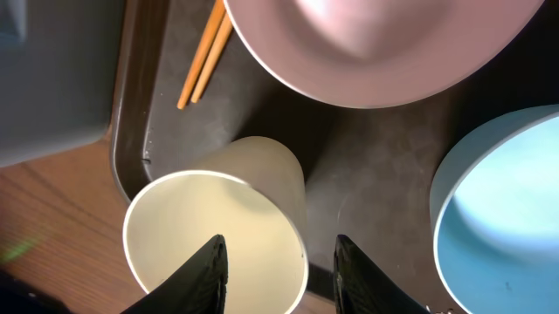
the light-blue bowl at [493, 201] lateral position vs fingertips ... 0.126 m to the right
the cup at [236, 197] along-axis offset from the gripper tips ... 0.080 m
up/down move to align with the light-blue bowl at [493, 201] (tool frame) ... 0.021 m down
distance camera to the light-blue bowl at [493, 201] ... 0.163 m
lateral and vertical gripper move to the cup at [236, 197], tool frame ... 0.026 m to the left; 0.027 m down
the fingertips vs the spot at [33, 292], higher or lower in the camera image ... higher
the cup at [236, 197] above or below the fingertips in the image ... above
